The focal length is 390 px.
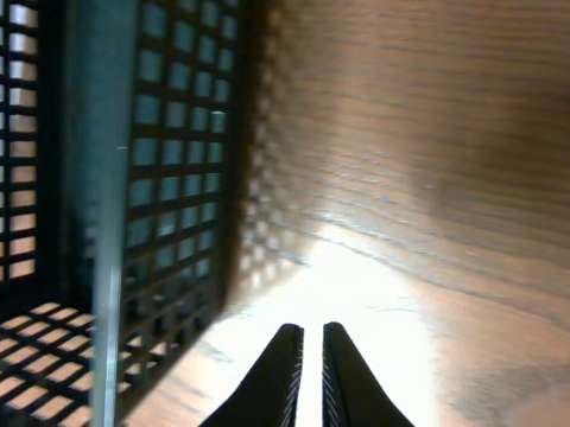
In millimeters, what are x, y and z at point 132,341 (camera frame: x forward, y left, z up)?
(126, 49, -41)

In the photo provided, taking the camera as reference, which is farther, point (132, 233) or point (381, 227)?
point (381, 227)

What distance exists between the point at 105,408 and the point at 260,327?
0.282ft

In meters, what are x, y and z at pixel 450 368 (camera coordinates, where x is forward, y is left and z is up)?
(0.158, -0.070, -0.065)

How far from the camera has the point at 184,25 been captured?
4.85 inches

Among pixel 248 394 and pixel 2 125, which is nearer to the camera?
pixel 248 394

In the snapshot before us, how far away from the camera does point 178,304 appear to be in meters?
0.153

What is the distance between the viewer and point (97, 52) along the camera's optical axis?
19.8 centimetres

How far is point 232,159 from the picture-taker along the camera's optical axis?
0.174m

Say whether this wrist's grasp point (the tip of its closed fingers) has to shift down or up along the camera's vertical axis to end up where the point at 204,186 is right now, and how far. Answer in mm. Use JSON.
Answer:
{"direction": "up", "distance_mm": 45}

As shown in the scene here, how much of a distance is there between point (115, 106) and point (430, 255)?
0.410 feet

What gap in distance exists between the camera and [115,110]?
10.0 cm

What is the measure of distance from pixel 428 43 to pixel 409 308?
10.8cm

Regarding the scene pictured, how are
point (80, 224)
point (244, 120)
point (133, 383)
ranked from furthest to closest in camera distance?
point (80, 224), point (244, 120), point (133, 383)

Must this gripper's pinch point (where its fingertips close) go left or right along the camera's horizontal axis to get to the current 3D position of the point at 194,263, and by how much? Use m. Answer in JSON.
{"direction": "left", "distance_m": 0.042}

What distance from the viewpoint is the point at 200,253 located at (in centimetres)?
16.2

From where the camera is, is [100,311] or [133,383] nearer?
[100,311]

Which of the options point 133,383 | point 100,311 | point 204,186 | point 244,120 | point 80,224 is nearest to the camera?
point 100,311

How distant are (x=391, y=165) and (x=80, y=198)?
0.533 ft

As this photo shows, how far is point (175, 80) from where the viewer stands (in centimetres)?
12.2

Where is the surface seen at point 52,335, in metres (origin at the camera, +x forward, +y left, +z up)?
(0.186, 0.108, -0.057)

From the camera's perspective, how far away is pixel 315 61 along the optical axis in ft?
0.533

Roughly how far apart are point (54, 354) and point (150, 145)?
0.117 meters

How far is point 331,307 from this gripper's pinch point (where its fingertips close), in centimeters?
8.1

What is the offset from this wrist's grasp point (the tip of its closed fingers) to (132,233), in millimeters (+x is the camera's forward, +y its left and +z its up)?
(19, 50, 29)

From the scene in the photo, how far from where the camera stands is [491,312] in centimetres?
15.0

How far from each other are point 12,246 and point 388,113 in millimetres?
195
